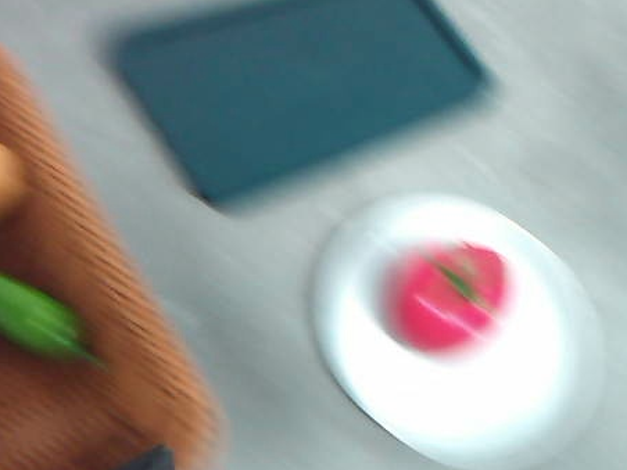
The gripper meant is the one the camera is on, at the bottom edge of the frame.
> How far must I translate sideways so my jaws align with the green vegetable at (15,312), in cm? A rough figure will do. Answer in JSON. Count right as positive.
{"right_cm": -19}
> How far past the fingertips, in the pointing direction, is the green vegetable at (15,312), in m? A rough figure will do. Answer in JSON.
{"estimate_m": 0.19}
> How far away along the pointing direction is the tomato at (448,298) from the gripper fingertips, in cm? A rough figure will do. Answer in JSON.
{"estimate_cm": 26}
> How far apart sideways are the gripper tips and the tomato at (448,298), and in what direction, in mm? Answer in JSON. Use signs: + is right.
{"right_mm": 24}
